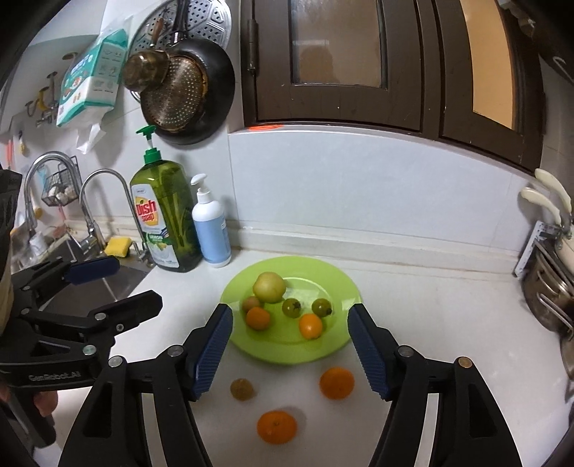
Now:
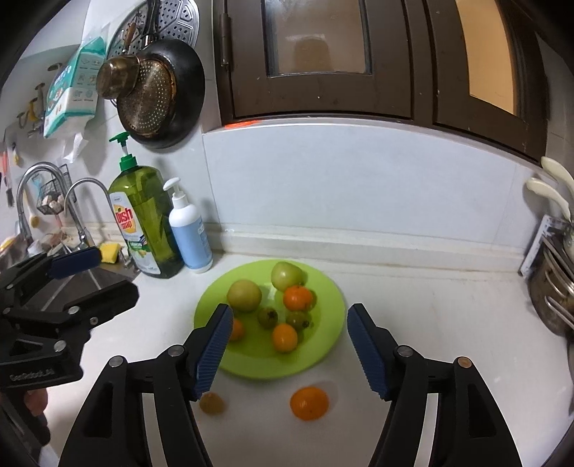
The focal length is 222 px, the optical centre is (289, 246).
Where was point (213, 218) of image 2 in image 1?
[232, 215]
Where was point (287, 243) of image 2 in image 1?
[303, 241]
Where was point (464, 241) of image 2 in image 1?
[464, 244]
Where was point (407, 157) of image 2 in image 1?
[416, 166]
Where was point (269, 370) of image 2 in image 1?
[297, 355]
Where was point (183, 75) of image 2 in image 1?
[215, 76]
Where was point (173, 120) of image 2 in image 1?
[201, 118]
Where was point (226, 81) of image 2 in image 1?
[251, 85]
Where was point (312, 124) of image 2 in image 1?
[334, 132]
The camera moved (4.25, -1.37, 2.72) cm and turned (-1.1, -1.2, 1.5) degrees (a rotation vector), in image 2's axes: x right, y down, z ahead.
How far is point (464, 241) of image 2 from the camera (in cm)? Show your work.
Match in image 1: (464, 244)
Lens distortion: too large to triangulate
Estimated depth ≈ 34.1 cm
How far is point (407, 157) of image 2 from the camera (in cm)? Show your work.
Match in image 1: (416, 166)
Lens distortion: too large to triangulate
Estimated depth ≈ 29.1 cm
